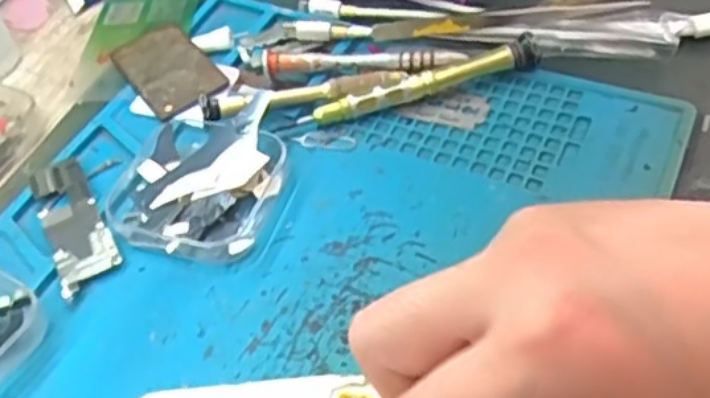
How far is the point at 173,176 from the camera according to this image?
33.3 cm

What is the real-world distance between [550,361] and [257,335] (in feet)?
0.464

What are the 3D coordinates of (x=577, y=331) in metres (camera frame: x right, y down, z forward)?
(0.048, 0.029, 0.174)

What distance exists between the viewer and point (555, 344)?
17.4cm

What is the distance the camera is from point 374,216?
0.321 m

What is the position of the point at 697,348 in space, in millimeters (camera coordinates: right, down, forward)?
(75, 33, 176)

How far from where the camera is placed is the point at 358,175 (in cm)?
33.6

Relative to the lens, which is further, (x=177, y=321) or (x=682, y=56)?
(x=682, y=56)

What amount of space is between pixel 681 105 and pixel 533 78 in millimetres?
63

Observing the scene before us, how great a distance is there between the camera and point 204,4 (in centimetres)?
42.6

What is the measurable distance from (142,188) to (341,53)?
11.7cm

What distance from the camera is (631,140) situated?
1.092 feet

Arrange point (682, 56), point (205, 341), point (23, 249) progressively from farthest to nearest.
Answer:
point (682, 56)
point (23, 249)
point (205, 341)

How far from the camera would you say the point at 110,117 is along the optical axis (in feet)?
1.216

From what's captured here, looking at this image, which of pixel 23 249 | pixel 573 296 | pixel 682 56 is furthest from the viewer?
pixel 682 56

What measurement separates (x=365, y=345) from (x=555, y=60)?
0.666ft

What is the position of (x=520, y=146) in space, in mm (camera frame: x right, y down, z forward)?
(70, -22, 339)

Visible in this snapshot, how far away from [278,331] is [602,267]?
5.51 inches

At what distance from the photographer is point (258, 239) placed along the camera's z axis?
319 millimetres

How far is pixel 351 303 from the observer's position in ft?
0.974

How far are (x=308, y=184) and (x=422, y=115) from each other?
0.202 ft

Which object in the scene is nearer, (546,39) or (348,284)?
(348,284)
